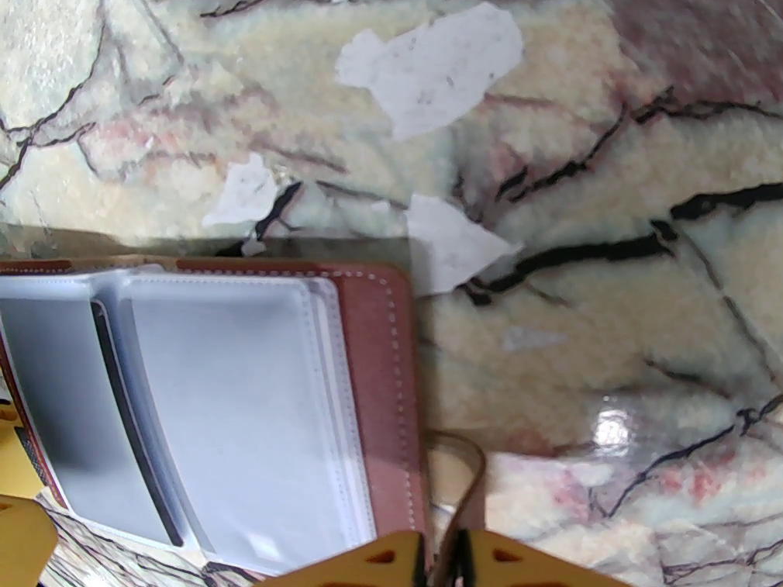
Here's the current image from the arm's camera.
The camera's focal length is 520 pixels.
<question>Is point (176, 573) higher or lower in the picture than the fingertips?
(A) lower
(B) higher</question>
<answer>A</answer>
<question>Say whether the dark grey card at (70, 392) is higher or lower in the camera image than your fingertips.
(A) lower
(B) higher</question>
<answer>B</answer>
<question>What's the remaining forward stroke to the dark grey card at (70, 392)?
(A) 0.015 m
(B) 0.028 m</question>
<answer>B</answer>
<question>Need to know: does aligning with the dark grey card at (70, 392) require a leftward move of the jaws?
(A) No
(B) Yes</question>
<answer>B</answer>
